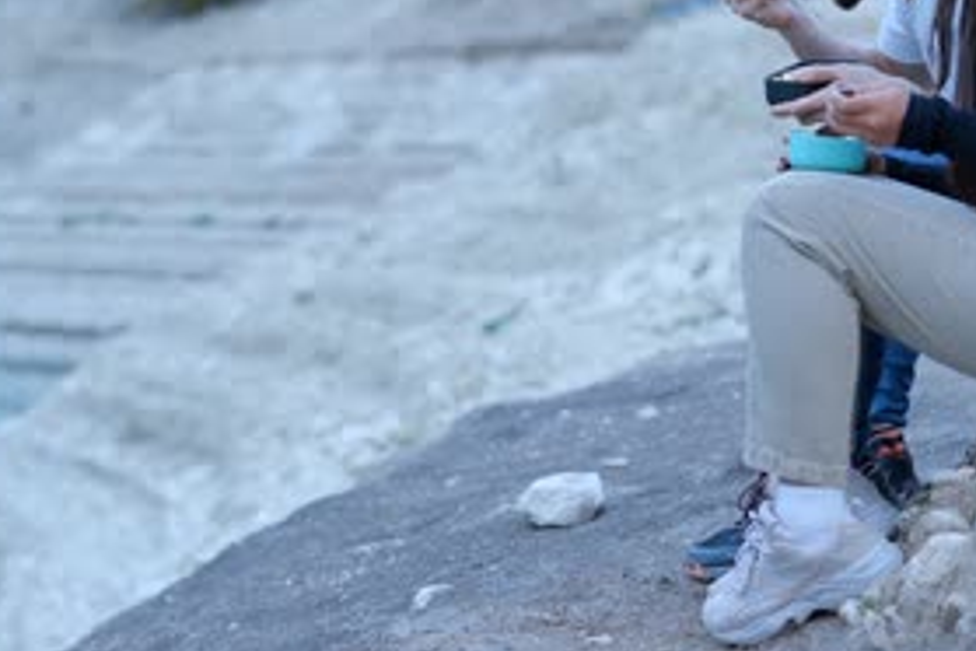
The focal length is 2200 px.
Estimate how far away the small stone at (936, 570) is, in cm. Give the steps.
Opposite edges: (960, 532), (908, 599)
Real size: about 15.7 cm
Size in pixels = sqrt((960 - 908)^2 + (599 - 532)^2) = 85 px
Distance = focal length * real size / size in pixels = 2200 * 15.7 / 85 = 406.4 cm
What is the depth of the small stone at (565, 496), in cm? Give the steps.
Opposite edges: (514, 507), (606, 493)
Real size: about 24.9 cm
Size in pixels = sqrt((606 - 514)^2 + (507 - 493)^2) = 93 px
Distance = focal length * real size / size in pixels = 2200 * 24.9 / 93 = 589.0 cm
